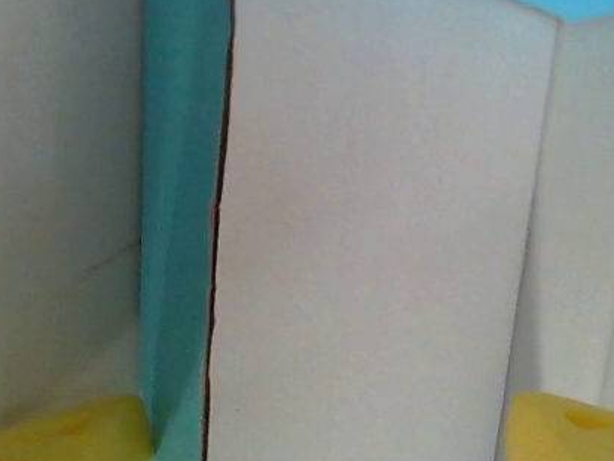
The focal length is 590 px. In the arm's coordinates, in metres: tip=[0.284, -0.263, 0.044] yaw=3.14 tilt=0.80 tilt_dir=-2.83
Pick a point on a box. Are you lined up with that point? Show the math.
Box: pixel (362, 237)
Going straight down, the gripper lands at: (231, 368)
Gap right in the image ≈ 0.036 m
Gap up in the image ≈ 0.019 m
Image right, in the arm's axes = (cos(yaw), sin(yaw)) = (cos(3.14), sin(3.14)) = (-1.000, 0.002)
Image up, in the arm's axes = (-sin(yaw), cos(yaw)) = (-0.002, -1.000)
Move = gap right · image right + gap up · image up = 0.036 · (-1.000, 0.002) + 0.019 · (-0.002, -1.000) = (-0.036, -0.019) m
Goal = tip + move = (0.284, -0.263) + (-0.036, -0.019) = (0.248, -0.282) m
Distance to move = √((-0.036)² + (-0.019)²) = 0.041 m
Lined up (within 0.02 m)? 0.041 ≥ 0.02, so no
